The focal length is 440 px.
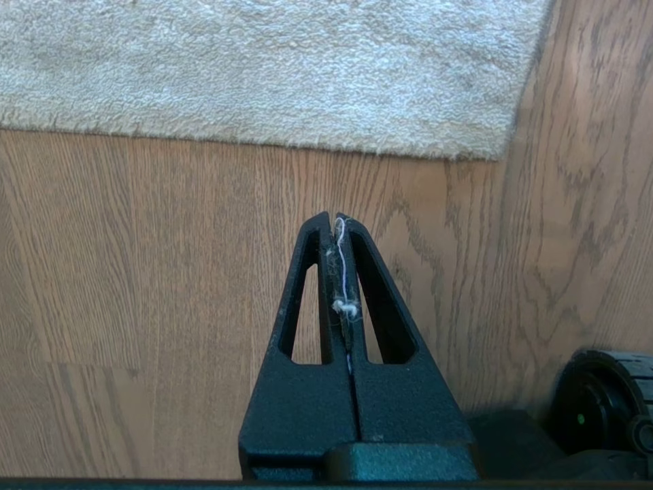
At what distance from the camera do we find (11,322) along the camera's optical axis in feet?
1.61

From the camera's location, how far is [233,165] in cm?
42.4

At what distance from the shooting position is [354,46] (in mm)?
378

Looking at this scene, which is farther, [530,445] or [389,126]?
[530,445]

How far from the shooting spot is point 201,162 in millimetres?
421

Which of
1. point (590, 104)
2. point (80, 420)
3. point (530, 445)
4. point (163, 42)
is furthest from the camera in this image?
point (80, 420)

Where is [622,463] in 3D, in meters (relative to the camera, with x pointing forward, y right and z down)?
(0.344, 0.223, 0.166)

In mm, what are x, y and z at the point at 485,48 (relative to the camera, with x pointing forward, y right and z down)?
(378, 131, -164)

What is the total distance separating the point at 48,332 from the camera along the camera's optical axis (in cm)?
49.5

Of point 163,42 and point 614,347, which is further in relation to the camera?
point 614,347

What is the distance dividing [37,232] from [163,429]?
295 millimetres

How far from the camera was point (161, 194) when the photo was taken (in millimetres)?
432

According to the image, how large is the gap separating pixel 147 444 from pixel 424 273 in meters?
0.43

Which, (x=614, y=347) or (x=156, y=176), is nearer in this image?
(x=156, y=176)

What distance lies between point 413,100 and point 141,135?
250 millimetres

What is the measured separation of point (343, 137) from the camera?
0.40 m

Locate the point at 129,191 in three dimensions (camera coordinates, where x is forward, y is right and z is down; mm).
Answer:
(429, -200, -54)

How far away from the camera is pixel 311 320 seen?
19.35 inches

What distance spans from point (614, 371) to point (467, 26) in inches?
14.11

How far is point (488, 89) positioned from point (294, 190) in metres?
0.20

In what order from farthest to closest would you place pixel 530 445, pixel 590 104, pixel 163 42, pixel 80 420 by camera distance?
pixel 80 420, pixel 530 445, pixel 590 104, pixel 163 42

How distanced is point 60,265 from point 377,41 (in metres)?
0.40

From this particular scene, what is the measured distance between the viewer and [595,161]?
435 mm
